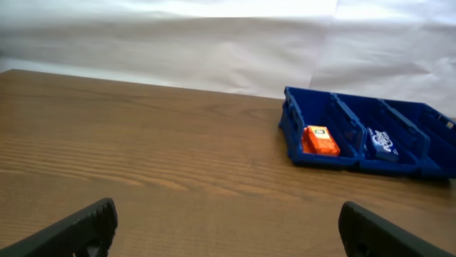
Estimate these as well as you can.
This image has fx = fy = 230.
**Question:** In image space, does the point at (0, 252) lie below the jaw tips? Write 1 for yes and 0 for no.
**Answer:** 1

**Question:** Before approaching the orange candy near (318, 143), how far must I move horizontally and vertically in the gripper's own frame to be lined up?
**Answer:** right: 13.8 centimetres, then down: 11.3 centimetres

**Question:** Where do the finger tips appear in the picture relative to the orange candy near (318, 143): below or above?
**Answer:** below

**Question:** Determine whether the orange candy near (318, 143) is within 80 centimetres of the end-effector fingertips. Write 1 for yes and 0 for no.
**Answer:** 1

